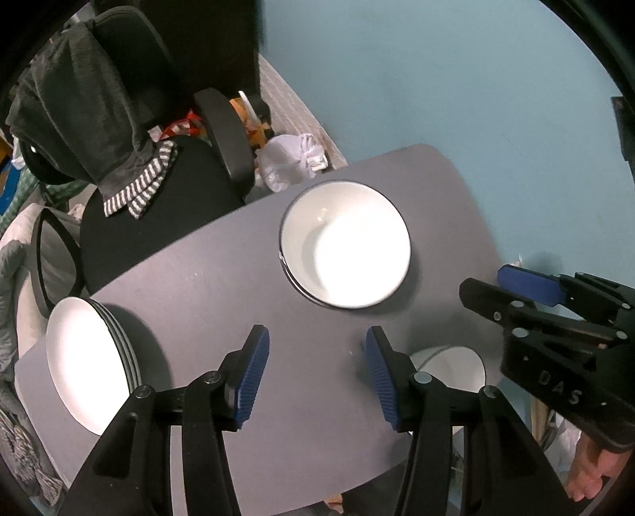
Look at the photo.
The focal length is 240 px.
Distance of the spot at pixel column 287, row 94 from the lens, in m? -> 0.661 m
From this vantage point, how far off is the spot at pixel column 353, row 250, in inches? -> 10.0 in
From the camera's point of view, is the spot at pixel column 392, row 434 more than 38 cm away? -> No
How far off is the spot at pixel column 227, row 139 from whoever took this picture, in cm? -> 33.3 cm
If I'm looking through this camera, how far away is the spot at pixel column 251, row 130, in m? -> 0.672 m
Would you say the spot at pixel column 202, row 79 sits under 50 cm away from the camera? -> No
